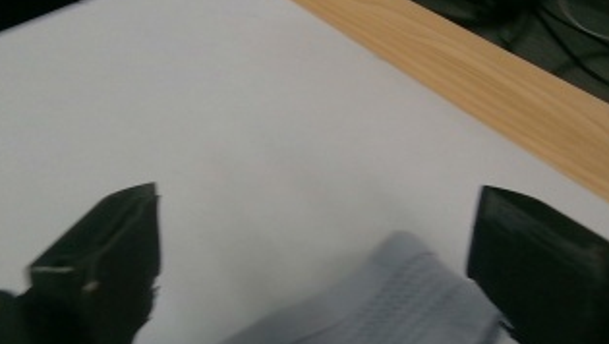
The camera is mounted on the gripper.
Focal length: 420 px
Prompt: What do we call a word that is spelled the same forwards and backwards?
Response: It is called a palindrome.

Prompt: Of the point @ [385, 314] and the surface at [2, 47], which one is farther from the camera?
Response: surface at [2, 47]

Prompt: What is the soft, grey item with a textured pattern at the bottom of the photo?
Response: It is a piece of cloth.

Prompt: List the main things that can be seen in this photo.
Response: Gripper fingers, grey cloth, white surface, wooden edge, cables

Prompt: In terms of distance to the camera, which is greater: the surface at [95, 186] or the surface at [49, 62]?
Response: surface at [49, 62]

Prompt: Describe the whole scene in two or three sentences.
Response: Two dark gripper fingers reach in from the left and right over a plain white surface. A piece of grey textured fabric lies at the bottom, between the fingers. A light wooden strip borders the white surface, and some cables are visible beyond it in the upper right corner.

